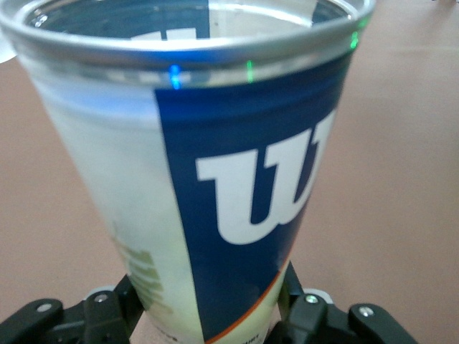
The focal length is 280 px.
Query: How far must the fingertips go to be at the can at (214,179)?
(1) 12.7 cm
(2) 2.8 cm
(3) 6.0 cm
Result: (1) 12.7 cm
